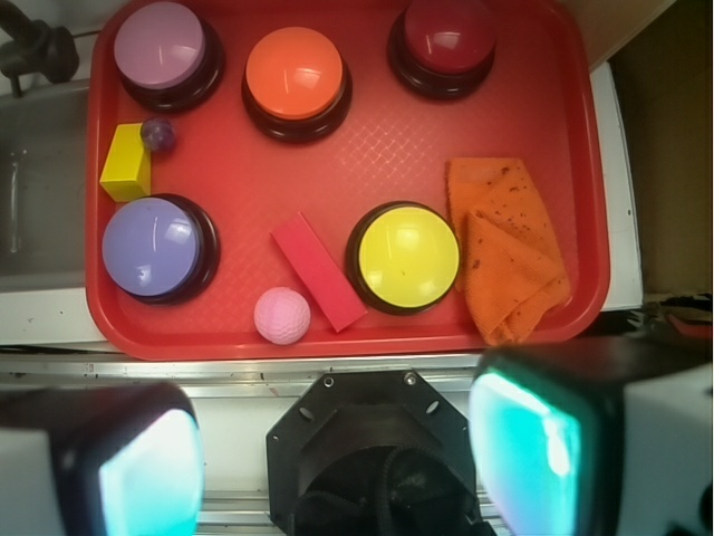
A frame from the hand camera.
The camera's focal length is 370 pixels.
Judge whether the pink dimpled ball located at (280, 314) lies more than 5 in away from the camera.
yes
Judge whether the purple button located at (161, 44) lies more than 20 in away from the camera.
no
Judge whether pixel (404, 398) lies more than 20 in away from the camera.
no
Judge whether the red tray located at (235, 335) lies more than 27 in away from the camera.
no
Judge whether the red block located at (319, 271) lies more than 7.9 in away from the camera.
yes
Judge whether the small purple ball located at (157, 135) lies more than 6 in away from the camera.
yes
